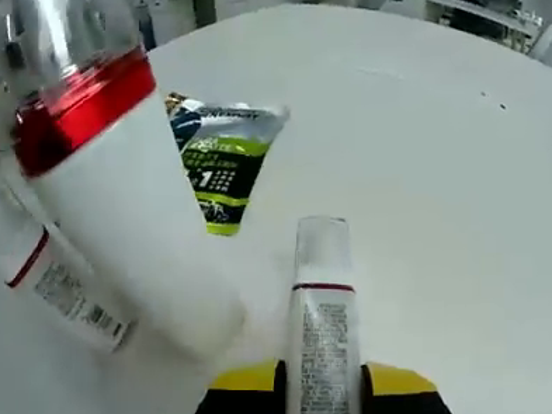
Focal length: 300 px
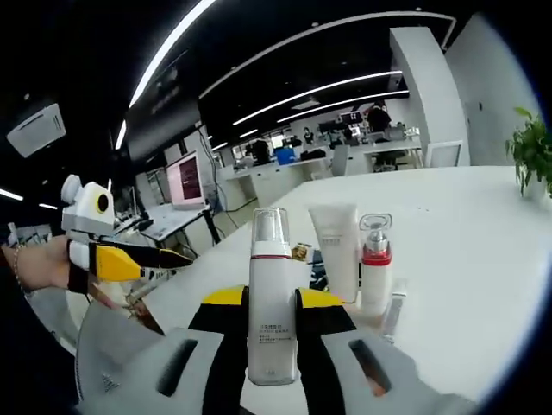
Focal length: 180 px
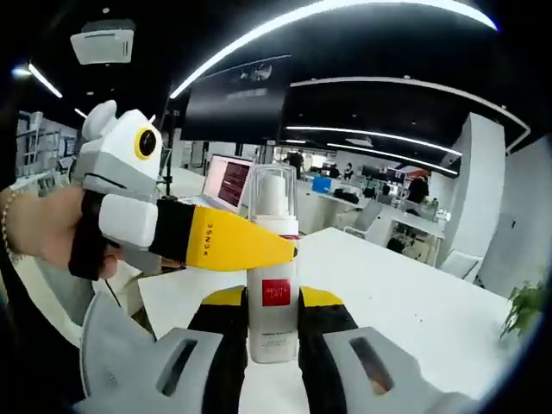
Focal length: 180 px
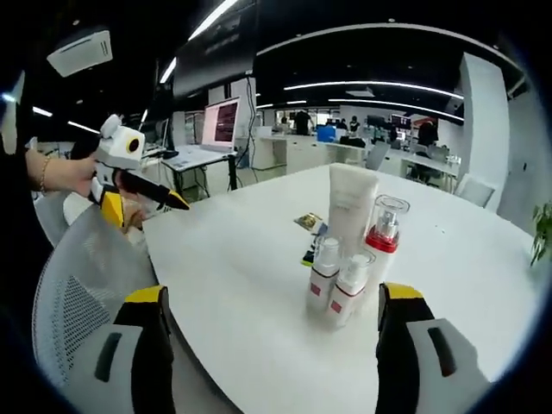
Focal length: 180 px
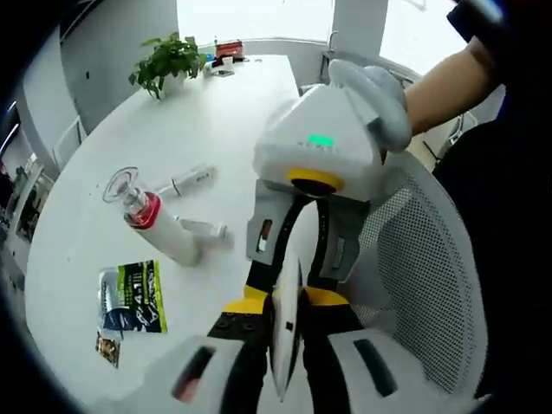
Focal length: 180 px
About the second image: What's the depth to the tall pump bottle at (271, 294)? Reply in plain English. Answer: About 99 millimeters.
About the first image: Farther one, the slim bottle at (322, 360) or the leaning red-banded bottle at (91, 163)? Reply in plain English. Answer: The slim bottle is more distant.
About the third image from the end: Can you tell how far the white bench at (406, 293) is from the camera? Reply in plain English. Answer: The camera is 529 millimeters from the white bench at (406, 293).
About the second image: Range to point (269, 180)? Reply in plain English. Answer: It's roughly 3023 millimeters from the lens.
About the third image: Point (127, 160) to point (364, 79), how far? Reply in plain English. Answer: Just about 3087 millimeters.
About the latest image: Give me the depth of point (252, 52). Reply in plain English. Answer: Roughly 1511 millimeters.
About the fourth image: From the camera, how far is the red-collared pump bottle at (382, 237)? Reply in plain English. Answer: The red-collared pump bottle at (382, 237) sits about 167 millimeters away.
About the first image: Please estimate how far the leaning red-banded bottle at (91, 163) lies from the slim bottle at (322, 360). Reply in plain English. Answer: About 94 millimeters, straight-line.
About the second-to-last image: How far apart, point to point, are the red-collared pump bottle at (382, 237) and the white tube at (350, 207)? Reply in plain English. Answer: About 52 millimeters, straight-line.
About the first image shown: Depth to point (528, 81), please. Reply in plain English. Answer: It's roughly 375 millimeters from the lens.
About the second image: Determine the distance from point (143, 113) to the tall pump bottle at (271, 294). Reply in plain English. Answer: 957 millimeters
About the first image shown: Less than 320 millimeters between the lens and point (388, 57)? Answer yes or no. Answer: no
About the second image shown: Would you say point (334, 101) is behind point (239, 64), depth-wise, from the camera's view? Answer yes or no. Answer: yes
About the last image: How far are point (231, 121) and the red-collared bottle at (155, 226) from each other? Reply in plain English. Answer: approx 403 millimeters
